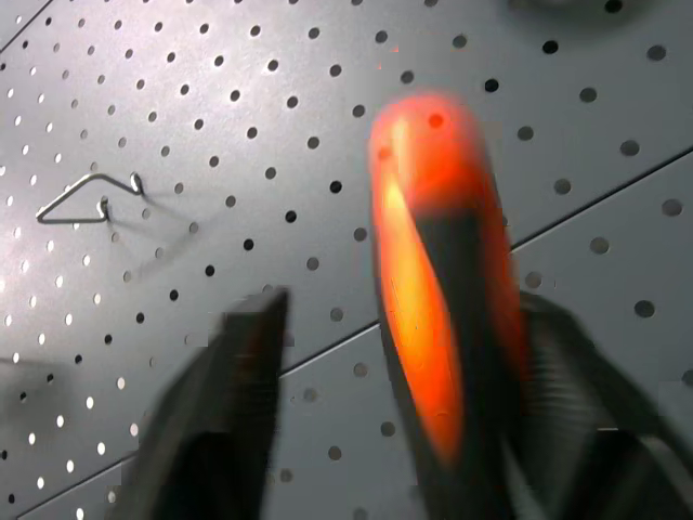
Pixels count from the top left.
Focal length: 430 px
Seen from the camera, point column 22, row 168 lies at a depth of 29.1 cm.
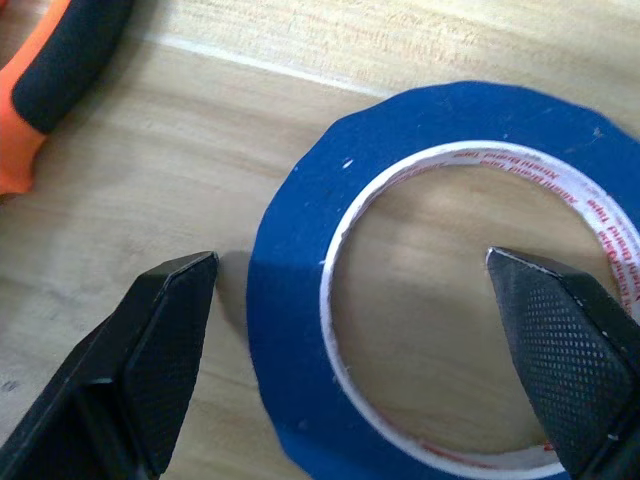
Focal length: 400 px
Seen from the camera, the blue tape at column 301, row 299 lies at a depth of 9.5 cm.
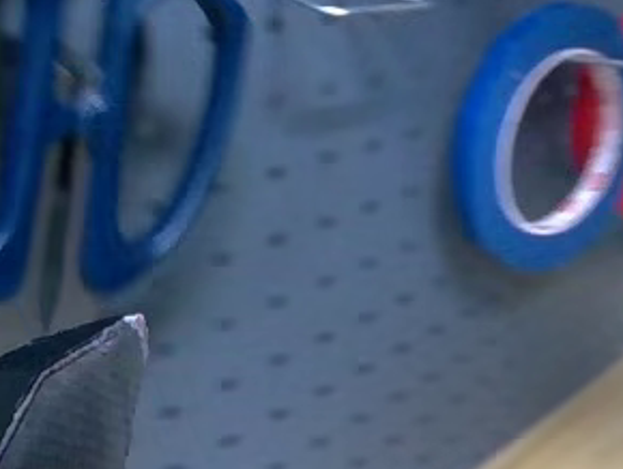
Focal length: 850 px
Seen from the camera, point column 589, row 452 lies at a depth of 44.7 cm.
